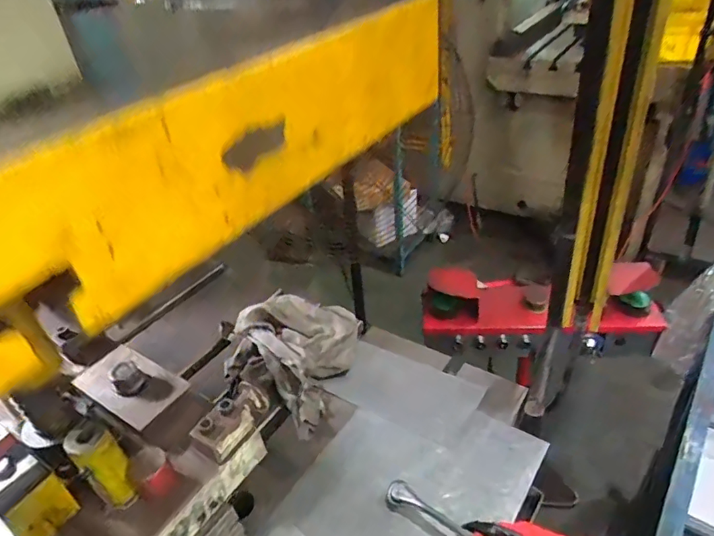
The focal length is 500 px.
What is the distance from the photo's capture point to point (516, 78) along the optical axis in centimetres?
238.9

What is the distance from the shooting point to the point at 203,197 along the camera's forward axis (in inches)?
11.03

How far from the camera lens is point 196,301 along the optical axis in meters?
1.022

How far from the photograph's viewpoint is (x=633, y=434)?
1945 mm

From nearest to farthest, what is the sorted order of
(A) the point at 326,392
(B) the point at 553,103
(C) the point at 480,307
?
(A) the point at 326,392
(C) the point at 480,307
(B) the point at 553,103

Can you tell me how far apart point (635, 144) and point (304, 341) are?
1.890 ft

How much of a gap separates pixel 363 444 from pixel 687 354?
3.588ft

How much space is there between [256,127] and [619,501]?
72.42 inches

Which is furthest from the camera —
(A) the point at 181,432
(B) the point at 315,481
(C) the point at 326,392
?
(C) the point at 326,392

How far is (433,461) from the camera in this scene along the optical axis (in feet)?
2.223

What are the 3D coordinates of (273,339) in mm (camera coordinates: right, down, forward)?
(-137, 117, 813)

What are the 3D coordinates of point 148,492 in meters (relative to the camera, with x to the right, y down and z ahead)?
(-0.223, 0.241, 0.532)

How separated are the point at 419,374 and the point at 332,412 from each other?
151 mm

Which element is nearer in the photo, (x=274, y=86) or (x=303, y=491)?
(x=274, y=86)

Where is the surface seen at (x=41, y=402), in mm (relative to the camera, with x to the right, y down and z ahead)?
(-351, 150, 553)

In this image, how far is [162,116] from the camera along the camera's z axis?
244 mm

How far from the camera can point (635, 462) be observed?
198.3 cm

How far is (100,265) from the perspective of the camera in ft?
0.786

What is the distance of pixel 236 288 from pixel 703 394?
105.5 centimetres

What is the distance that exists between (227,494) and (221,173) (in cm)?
43.3

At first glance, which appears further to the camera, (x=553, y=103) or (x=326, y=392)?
(x=553, y=103)

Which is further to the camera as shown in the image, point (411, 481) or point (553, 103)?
point (553, 103)

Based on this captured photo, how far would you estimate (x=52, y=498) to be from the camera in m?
0.510
